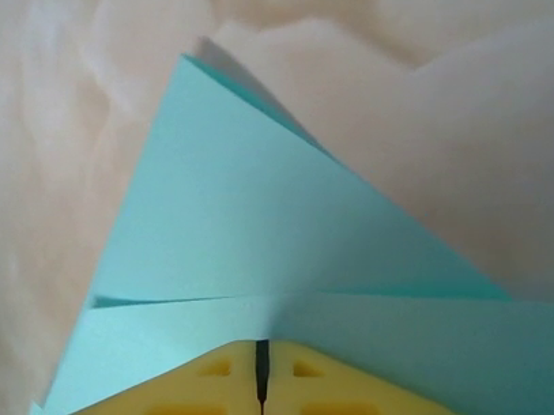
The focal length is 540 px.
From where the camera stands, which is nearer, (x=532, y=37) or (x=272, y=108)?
(x=532, y=37)

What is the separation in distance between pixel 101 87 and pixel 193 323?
0.05 metres

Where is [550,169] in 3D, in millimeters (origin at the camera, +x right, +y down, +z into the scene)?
(34, -5, 66)

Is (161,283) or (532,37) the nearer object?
(532,37)

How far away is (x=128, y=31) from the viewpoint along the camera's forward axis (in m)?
0.10

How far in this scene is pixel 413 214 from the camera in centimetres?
7.7

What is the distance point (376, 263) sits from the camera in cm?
8.1

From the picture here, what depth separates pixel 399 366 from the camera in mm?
82

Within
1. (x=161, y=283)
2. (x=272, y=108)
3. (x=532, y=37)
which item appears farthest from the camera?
(x=161, y=283)

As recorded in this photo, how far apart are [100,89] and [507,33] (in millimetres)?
78

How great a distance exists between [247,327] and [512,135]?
5.6 centimetres

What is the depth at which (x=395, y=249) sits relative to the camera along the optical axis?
0.08 meters

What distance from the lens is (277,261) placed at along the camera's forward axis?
0.300 ft

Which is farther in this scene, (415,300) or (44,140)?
(44,140)

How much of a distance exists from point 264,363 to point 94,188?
5.8cm

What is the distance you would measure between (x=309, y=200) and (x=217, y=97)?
0.03 metres

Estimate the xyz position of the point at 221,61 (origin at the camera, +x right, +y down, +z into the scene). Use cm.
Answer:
(-1.0, -2.5, 9.0)

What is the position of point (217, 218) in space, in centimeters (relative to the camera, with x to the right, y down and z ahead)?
(-1.1, 0.2, 9.7)

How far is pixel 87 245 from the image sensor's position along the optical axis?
0.397ft

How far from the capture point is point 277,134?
0.09 meters

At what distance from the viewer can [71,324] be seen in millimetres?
131

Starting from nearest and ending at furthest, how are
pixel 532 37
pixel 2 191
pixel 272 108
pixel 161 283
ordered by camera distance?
pixel 532 37 < pixel 272 108 < pixel 161 283 < pixel 2 191
